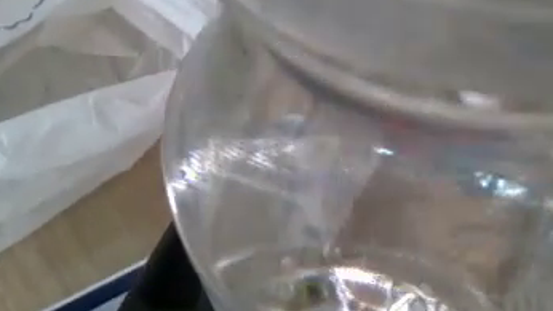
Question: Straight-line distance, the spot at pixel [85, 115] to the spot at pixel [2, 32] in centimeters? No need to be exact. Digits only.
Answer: 13

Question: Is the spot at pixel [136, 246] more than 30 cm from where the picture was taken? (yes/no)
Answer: yes

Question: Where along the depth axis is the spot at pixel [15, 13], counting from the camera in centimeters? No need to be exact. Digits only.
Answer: 42

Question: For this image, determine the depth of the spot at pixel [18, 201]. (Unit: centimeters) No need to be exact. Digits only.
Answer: 36

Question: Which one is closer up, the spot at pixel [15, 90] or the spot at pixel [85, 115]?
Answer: spot at pixel [85, 115]

